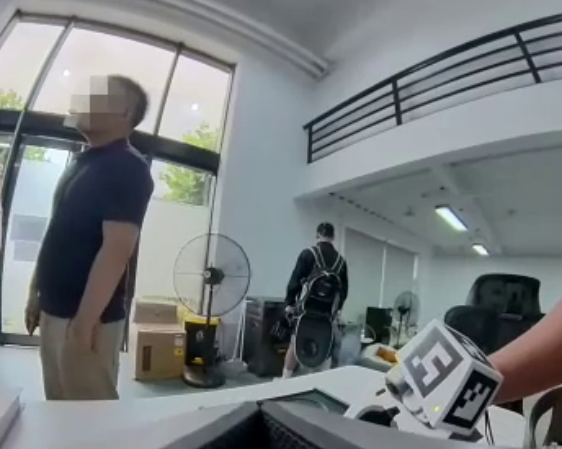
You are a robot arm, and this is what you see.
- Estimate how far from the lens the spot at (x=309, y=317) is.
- about 6.8 ft
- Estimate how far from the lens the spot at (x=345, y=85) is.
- about 13.2 ft
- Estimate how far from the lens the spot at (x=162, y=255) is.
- about 9.9 ft
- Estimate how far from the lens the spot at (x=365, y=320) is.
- about 16.1 ft
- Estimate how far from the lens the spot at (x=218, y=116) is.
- about 12.5 ft
